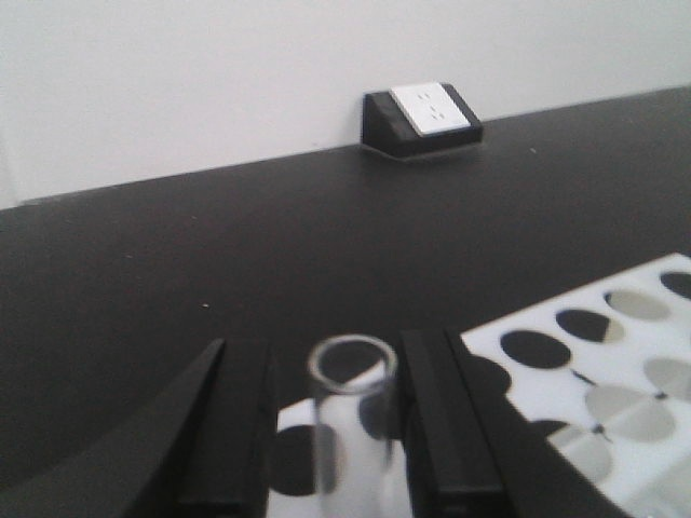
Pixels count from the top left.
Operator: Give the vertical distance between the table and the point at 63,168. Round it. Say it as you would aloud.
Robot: three centimetres
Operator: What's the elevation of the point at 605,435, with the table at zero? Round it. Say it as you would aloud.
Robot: ten centimetres
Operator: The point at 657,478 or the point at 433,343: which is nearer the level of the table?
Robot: the point at 657,478
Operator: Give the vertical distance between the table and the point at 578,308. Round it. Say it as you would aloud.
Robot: ten centimetres
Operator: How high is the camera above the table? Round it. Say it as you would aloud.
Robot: twenty-one centimetres
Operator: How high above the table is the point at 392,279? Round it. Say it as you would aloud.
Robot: zero centimetres
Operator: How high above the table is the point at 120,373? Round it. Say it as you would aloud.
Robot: zero centimetres
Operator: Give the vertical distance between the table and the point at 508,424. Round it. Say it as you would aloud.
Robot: fifteen centimetres
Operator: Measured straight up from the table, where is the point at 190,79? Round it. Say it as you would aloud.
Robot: ten centimetres
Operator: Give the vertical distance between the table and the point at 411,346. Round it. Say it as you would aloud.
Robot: fourteen centimetres
